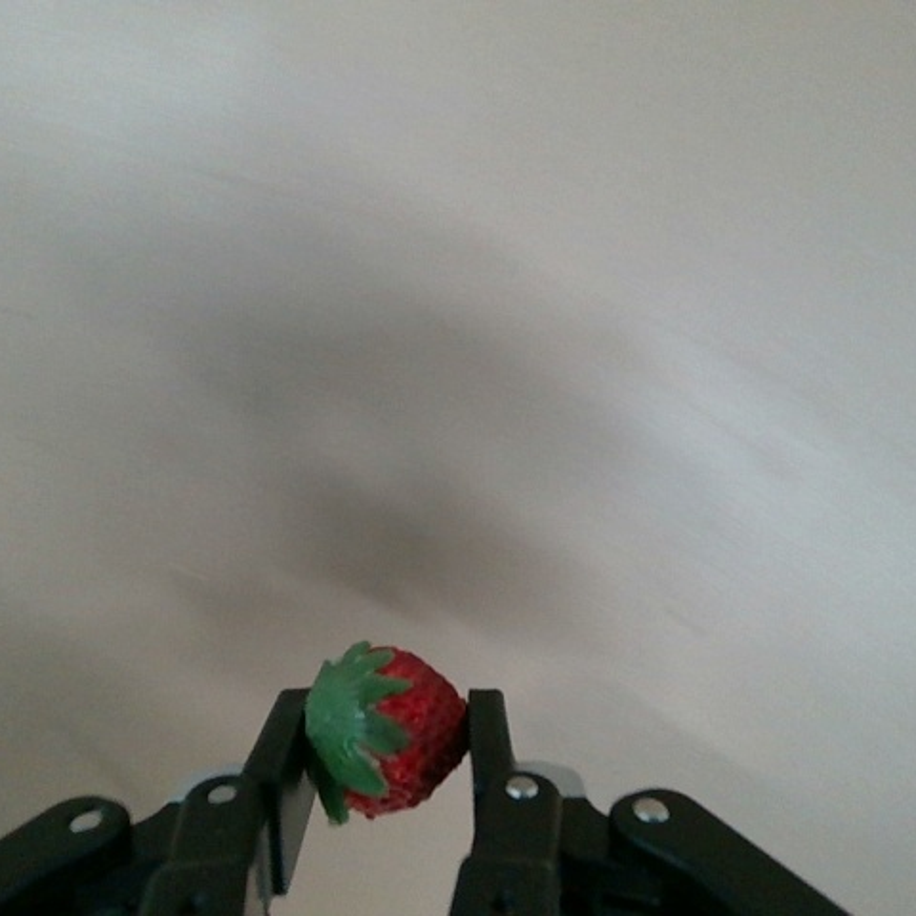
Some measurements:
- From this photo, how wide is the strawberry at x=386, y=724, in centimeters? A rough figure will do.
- Maybe 3 centimeters.
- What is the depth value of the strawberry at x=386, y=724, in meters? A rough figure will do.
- 0.14 meters or so.
